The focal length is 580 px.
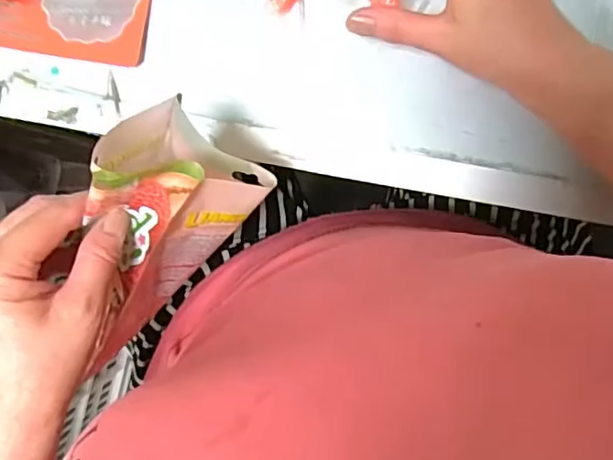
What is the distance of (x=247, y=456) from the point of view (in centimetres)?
20.3

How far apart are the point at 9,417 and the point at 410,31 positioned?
12.05 inches

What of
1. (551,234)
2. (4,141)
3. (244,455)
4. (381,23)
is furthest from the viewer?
(4,141)

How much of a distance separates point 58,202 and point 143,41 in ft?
0.504

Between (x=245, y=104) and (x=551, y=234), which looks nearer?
(x=245, y=104)

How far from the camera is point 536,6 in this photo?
0.319 metres

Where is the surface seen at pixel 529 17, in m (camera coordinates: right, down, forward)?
(0.125, -0.119, 0.318)

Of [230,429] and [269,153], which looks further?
[269,153]

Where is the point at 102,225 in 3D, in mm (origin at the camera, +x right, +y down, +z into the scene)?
(-114, -3, 327)

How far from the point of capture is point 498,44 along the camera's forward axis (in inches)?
12.67

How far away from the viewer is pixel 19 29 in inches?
16.20

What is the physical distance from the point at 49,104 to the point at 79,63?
38mm

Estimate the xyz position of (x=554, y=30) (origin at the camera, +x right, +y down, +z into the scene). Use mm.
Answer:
(140, -112, 318)

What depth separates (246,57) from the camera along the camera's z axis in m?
0.405

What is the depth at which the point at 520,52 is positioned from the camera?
319 mm

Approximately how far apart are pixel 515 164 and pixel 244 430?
27.0 centimetres

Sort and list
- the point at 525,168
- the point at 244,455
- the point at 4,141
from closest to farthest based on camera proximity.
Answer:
1. the point at 244,455
2. the point at 525,168
3. the point at 4,141

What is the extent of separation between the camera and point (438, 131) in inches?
15.48

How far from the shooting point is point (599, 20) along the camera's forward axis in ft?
1.227

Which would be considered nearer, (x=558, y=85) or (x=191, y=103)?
(x=558, y=85)

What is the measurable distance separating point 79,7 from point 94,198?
7.30 inches

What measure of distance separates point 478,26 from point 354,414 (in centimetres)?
23.3

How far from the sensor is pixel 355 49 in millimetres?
392
